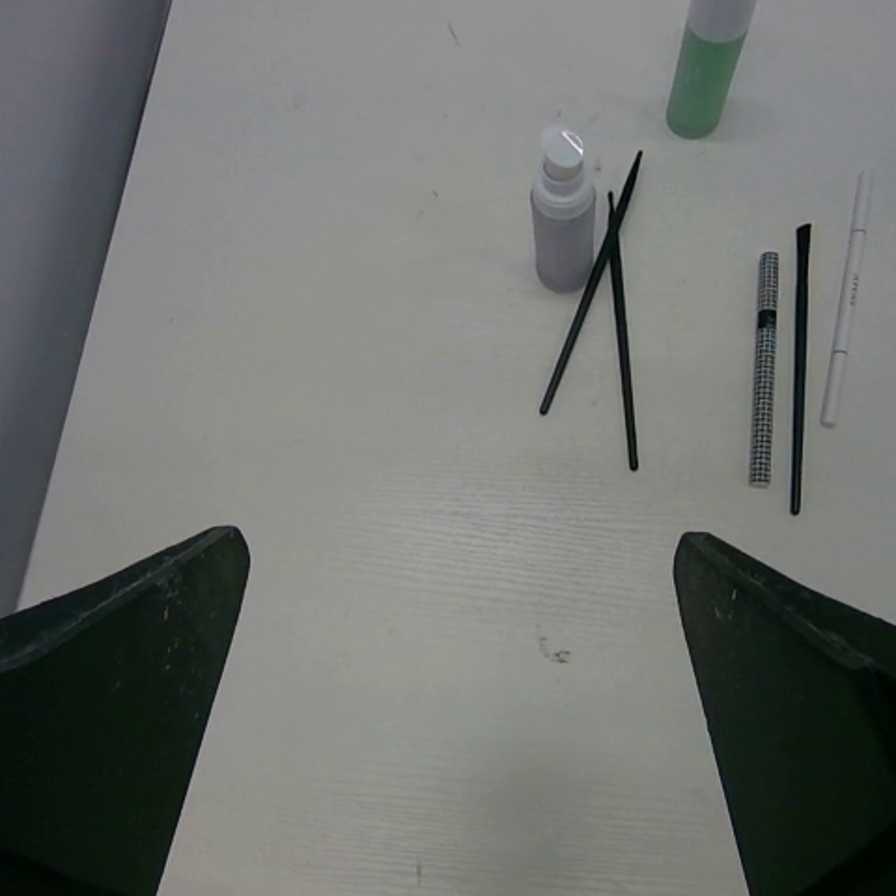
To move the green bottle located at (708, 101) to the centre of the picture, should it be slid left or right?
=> left
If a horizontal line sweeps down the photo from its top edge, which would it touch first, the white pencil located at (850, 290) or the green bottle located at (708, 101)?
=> the green bottle
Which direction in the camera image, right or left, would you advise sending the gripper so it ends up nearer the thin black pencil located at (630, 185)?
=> right
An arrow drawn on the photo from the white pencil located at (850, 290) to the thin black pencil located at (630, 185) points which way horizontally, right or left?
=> left
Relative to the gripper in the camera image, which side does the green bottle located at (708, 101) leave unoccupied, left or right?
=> left
